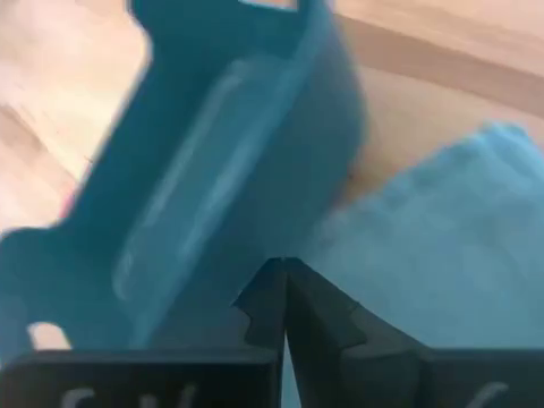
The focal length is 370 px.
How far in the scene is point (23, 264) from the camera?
142 mm

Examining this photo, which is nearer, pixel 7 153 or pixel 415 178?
pixel 415 178

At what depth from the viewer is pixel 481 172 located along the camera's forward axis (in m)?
0.11

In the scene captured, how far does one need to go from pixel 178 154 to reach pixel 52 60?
0.15m

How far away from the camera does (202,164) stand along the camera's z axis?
0.17m

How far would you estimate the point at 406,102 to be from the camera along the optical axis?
14.2 centimetres

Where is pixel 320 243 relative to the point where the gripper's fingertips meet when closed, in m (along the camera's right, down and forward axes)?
(0.012, -0.005, 0.024)

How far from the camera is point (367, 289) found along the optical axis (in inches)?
4.83

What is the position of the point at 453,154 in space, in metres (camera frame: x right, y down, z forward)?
(0.058, -0.016, 0.120)

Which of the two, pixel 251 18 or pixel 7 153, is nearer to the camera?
pixel 251 18

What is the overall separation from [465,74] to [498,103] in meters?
0.02

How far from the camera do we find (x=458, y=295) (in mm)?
110

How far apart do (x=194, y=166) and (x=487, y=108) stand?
12.1 cm

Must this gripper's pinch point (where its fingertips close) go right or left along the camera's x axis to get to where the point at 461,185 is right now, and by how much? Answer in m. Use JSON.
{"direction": "right", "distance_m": 0.054}

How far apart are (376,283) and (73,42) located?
0.25 metres

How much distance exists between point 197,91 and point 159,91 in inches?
0.73

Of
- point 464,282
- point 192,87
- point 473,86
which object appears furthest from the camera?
point 192,87

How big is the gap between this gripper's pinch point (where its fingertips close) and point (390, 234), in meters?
0.04

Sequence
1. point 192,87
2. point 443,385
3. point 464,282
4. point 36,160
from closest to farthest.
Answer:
point 443,385
point 464,282
point 192,87
point 36,160

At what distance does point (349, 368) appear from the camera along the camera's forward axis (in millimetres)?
56

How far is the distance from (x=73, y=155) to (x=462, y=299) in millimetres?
220

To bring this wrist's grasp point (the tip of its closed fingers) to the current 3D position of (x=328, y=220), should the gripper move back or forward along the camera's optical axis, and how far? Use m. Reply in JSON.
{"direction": "forward", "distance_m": 0.025}

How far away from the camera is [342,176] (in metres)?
0.14

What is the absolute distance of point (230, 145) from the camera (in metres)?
0.17

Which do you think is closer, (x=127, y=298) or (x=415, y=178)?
(x=415, y=178)

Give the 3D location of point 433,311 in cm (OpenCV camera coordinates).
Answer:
(4.8, 3.2, 11.2)

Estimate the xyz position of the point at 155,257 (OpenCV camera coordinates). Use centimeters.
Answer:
(-5.7, 2.6, 17.5)
